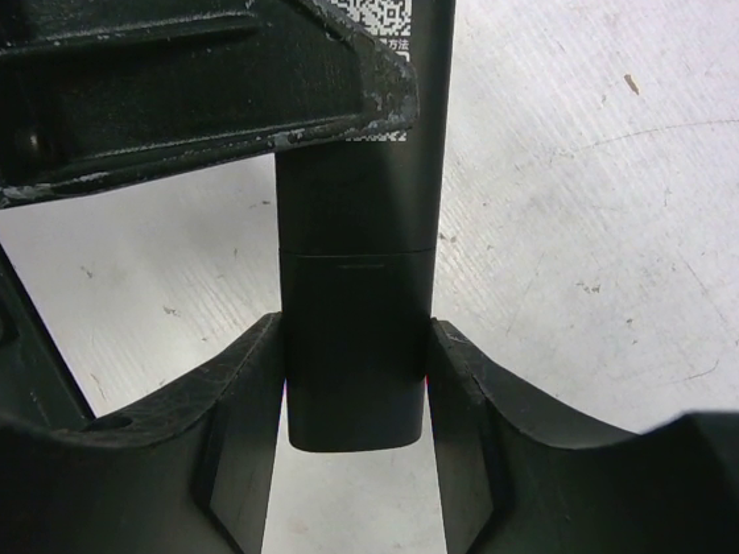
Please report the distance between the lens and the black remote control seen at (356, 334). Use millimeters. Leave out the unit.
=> 136
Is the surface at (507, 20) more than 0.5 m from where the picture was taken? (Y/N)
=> N
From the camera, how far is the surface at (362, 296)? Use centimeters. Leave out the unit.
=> 13.3
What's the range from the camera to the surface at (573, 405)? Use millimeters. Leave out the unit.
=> 273
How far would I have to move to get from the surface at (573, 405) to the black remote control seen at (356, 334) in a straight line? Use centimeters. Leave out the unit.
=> 18.3
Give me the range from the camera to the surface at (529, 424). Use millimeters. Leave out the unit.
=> 76
